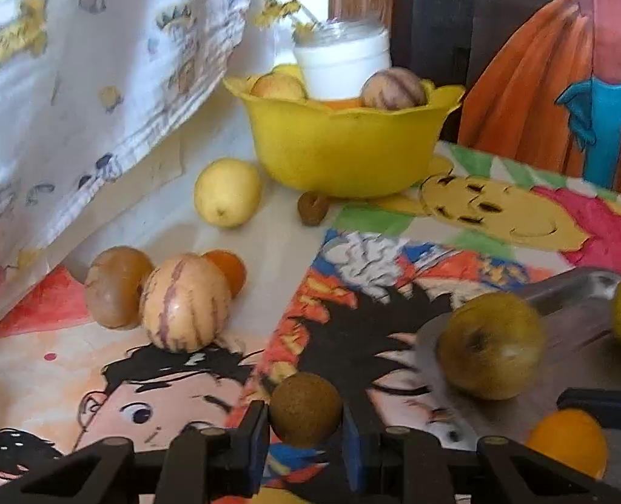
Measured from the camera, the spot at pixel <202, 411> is 20.5 centimetres away.
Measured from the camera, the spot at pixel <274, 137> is 36.6 centimetres away.
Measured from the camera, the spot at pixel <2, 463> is 16.2 centimetres away.
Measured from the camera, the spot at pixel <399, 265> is 31.7 centimetres away.
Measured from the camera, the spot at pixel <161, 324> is 22.0 centimetres away.
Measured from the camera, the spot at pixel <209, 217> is 34.2 centimetres away.
